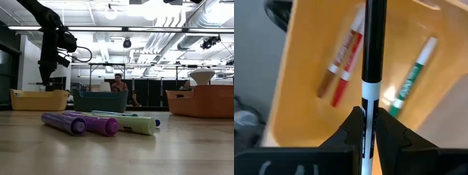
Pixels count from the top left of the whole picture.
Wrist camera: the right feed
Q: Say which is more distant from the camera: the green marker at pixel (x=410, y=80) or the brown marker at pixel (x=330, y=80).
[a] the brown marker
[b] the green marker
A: a
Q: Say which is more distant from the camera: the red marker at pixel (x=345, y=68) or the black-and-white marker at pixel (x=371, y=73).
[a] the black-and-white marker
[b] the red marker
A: b
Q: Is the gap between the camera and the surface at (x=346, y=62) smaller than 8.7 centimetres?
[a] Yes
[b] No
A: b
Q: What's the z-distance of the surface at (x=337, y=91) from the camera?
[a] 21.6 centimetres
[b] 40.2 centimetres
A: a
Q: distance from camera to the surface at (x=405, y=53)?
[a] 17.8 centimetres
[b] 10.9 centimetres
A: a
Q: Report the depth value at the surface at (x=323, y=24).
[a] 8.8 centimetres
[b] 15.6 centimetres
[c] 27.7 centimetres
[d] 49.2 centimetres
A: b
